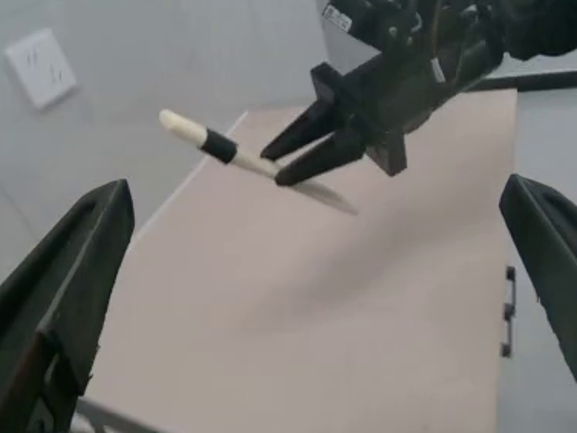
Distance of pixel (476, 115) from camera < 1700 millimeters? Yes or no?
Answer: yes
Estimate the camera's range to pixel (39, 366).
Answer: 78 millimeters
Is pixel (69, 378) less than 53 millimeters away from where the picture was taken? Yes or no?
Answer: no
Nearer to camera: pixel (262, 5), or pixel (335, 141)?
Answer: pixel (335, 141)
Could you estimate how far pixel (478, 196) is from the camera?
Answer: 757 millimeters
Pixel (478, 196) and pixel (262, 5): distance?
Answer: 826 millimeters
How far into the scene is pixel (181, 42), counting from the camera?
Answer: 991 millimeters
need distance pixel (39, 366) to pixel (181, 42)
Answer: 1002 millimeters
